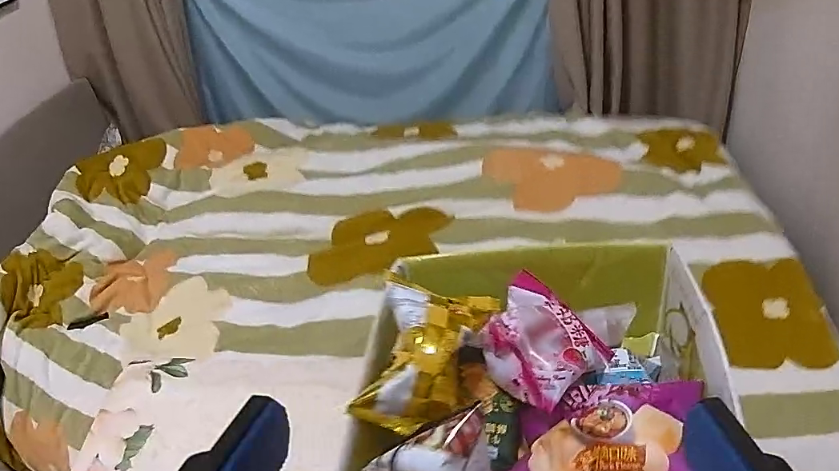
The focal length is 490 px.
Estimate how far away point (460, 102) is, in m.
1.573
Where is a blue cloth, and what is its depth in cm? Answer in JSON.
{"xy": [367, 33], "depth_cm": 142.5}
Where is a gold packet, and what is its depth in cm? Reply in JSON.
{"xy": [419, 369], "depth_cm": 30.5}
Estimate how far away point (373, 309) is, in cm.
80.0
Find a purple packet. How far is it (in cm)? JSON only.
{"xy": [608, 453], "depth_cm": 26.2}
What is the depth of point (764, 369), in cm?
64.3
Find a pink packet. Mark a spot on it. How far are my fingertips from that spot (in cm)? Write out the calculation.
Where the fingertips would meet: pixel (486, 401), depth ≈ 12.9 cm
Pink packet: pixel (545, 351), depth ≈ 32.4 cm
Ahead = object depth - fingertip depth = 32.4 - 12.9 = 19.5 cm
Right of the fingertips ≈ 4.2 cm
Down from the fingertips ≈ 2.1 cm
Straight-line distance = sqrt(ahead^2 + right^2 + down^2) = sqrt(19.5^2 + 4.2^2 + 2.1^2) = 20.1 cm
